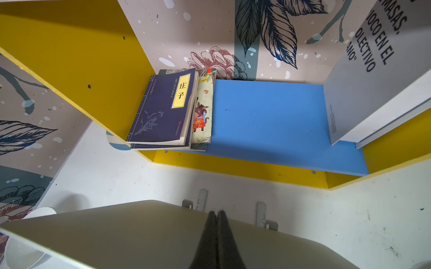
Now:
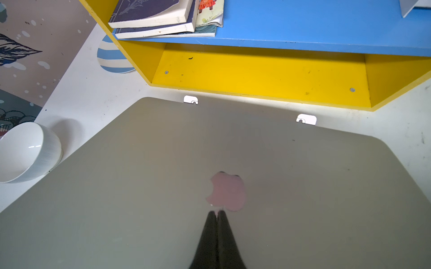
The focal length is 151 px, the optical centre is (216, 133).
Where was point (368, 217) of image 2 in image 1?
out of view
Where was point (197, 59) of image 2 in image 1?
hidden
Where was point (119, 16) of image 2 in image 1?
[135, 136]
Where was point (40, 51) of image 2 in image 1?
[56, 129]
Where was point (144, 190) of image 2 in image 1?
out of view
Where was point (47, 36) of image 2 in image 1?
[63, 116]
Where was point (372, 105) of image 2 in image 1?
[329, 187]
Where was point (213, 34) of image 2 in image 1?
[204, 151]
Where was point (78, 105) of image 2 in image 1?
[87, 179]
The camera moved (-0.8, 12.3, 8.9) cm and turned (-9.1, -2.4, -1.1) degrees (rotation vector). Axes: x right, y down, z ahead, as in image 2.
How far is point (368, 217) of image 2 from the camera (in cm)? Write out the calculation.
In image 1: out of view, so can't triangulate
Depth by eye ≈ 11.0 cm
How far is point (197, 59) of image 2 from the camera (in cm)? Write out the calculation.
In image 1: hidden, so can't triangulate
Depth by eye ≈ 39.5 cm
